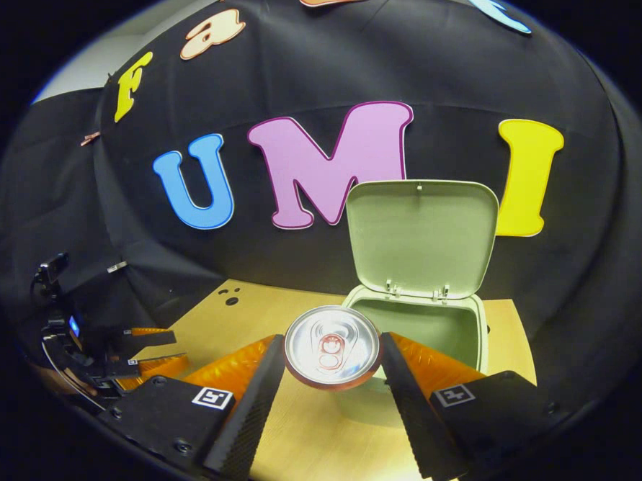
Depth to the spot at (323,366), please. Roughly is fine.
Around 12 cm.

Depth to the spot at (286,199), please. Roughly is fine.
Around 53 cm.

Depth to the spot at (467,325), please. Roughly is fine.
Around 27 cm.

